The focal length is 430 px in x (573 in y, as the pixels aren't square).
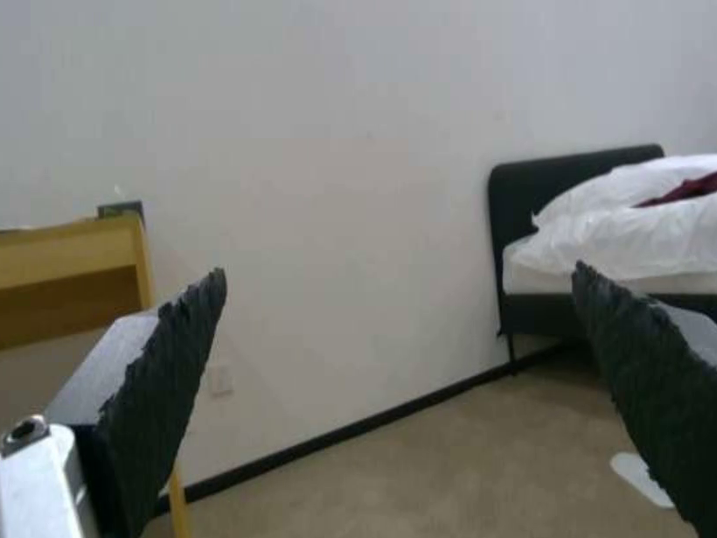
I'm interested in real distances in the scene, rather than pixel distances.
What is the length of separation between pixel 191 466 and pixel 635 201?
187.1cm

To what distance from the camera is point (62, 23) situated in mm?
1405

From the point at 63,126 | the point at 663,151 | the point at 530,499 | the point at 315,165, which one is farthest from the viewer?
the point at 663,151

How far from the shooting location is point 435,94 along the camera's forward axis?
1.917 metres

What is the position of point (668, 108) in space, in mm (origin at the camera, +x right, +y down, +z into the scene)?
(1849, -720, 2511)

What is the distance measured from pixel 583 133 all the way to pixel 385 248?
1266 millimetres

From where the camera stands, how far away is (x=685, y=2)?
8.350 feet

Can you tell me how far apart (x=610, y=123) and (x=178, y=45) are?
218.1 cm

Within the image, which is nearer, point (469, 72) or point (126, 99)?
point (126, 99)

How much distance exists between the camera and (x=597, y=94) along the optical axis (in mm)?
2292

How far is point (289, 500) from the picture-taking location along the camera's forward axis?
1.386 meters

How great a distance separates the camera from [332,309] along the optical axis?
1.738 m

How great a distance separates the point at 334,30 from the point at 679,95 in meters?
2.195

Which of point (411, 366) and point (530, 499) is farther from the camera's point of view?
point (411, 366)

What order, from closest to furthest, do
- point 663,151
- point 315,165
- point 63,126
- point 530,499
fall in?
point 530,499 → point 63,126 → point 315,165 → point 663,151

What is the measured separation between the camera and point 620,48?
2342 millimetres

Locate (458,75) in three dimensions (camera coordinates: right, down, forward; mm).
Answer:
(460, -663, 1963)

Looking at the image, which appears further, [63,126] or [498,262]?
[498,262]

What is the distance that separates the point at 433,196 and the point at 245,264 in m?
0.853

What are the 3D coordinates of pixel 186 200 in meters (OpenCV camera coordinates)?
(-0.612, -0.182, 1.539)

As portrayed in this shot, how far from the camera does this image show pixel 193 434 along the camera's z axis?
153.2 cm

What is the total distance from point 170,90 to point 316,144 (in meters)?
0.539

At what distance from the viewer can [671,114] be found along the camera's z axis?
252.3 cm
